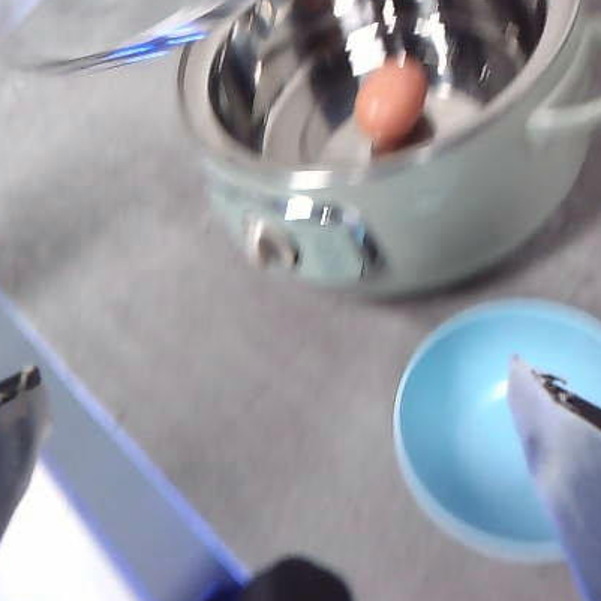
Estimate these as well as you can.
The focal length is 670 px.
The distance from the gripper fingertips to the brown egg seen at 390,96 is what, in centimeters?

Approximately 32 centimeters.

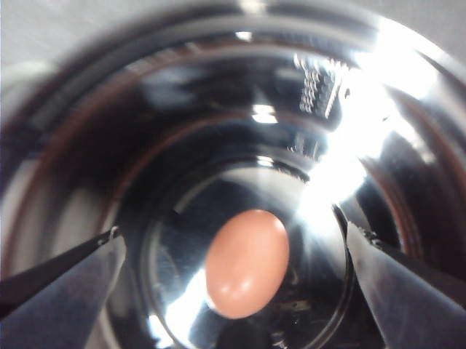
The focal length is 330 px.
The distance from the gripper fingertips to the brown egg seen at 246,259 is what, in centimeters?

Approximately 4 centimeters.

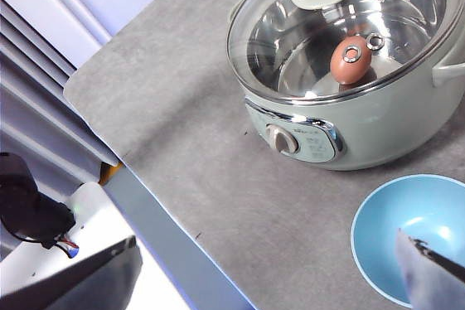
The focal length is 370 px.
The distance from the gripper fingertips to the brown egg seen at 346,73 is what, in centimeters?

Approximately 32 centimeters.

